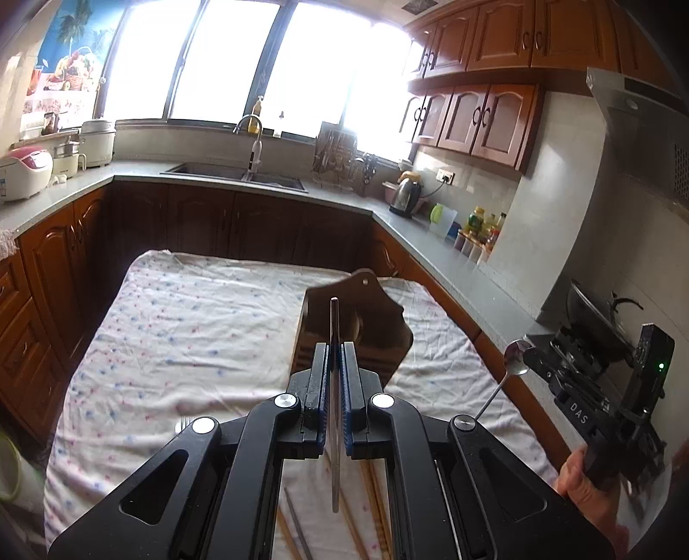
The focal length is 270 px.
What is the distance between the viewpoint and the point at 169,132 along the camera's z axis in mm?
1360

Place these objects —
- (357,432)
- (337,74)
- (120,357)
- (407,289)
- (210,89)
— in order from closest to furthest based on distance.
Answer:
(357,432) → (120,357) → (407,289) → (210,89) → (337,74)

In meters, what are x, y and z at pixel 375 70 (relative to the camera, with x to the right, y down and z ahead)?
(0.341, -1.638, 1.554)

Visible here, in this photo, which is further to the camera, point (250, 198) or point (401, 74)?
point (401, 74)

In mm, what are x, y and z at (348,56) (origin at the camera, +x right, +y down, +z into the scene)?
(124, -1708, 1461)

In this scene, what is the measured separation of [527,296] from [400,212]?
2.930 ft

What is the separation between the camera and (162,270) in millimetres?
510

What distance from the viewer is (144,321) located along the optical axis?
0.378 m

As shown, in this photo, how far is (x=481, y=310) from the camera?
0.667 meters

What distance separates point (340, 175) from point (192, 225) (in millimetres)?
955

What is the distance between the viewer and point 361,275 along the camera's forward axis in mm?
351

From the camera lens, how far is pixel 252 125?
1456mm

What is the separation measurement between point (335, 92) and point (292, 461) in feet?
6.911

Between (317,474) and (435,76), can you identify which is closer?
(317,474)

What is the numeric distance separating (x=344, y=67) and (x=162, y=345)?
6.872 ft

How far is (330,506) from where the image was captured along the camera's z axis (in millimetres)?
225

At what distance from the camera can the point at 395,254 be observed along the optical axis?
1.120 metres

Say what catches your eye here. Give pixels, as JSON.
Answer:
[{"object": "thin metal utensil", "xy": [335, 387]}, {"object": "steel spoon", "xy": [512, 357]}]
